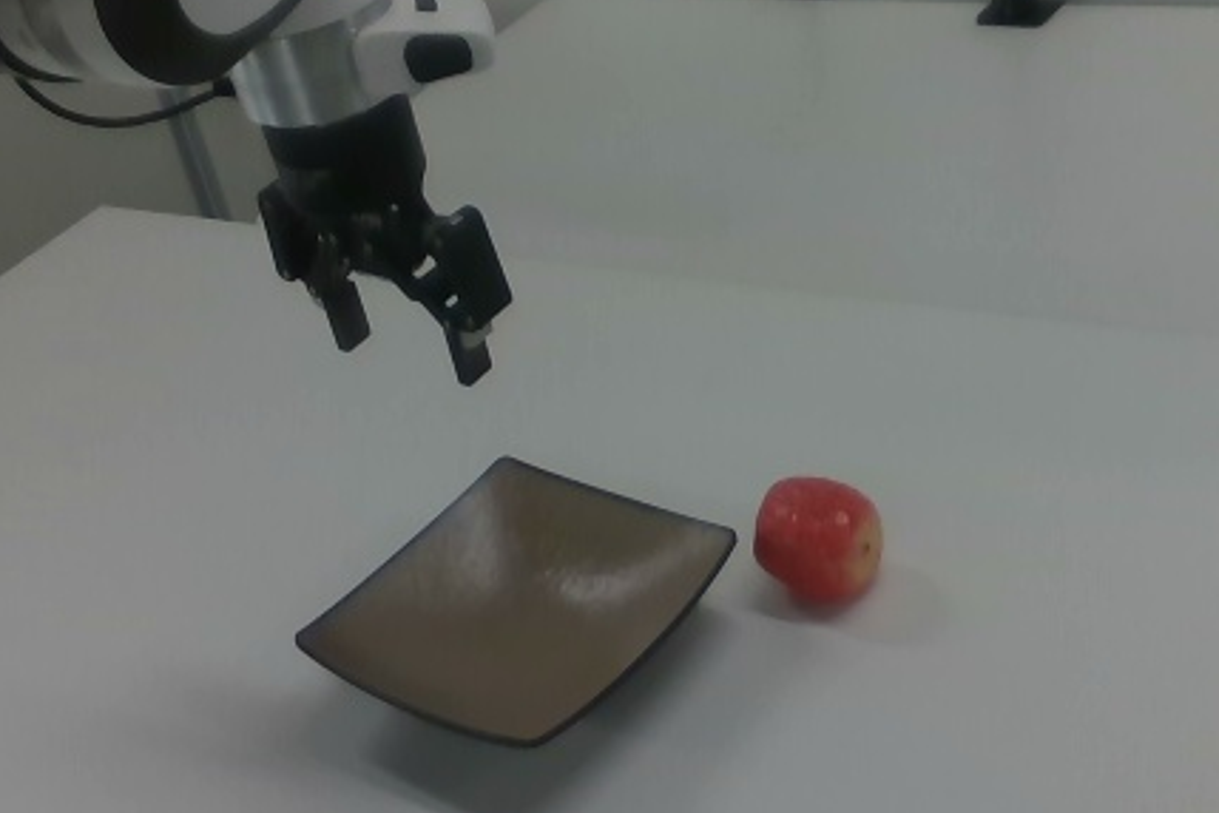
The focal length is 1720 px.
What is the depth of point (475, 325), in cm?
89.0
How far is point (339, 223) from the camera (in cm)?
90.8
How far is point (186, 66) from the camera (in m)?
0.733
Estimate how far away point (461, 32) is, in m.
0.830
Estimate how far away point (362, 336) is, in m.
0.988
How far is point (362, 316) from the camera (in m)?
0.984
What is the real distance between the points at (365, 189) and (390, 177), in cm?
1.4
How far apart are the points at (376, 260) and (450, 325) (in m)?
0.051
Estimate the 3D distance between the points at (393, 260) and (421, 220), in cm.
2.8
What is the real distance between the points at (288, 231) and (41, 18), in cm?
23.9
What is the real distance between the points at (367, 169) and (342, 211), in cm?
2.7
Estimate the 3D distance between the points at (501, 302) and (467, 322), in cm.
2.1
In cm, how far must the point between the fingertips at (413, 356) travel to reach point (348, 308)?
4.8
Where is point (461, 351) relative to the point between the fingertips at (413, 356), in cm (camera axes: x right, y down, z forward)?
3.2, -0.3, -4.5
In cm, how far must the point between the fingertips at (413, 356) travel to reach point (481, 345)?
6.1
